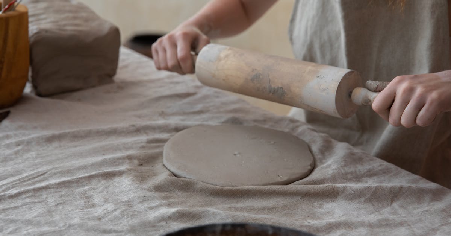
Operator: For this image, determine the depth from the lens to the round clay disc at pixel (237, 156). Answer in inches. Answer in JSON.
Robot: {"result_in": 42}
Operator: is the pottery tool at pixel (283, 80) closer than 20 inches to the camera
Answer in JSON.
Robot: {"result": false}
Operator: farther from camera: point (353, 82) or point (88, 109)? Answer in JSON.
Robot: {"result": "point (88, 109)"}
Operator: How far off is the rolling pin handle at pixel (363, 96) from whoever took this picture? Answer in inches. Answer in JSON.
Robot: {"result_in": 40}
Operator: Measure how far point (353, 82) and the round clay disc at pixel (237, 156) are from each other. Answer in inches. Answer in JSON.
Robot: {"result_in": 8}
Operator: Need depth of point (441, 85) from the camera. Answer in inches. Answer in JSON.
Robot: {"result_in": 38}
